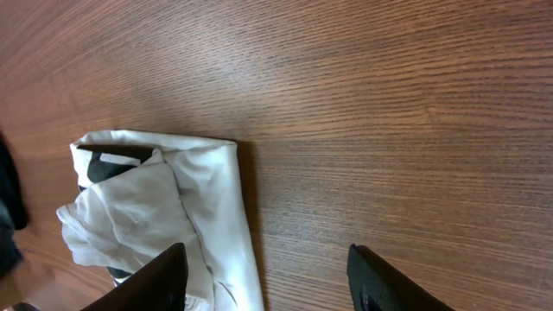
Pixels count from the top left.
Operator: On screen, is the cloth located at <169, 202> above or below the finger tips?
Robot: above
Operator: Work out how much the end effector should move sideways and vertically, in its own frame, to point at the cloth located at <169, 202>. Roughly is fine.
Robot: left 0.09 metres, down 0.07 metres
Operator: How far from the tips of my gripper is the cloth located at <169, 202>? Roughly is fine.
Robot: approximately 0.17 metres
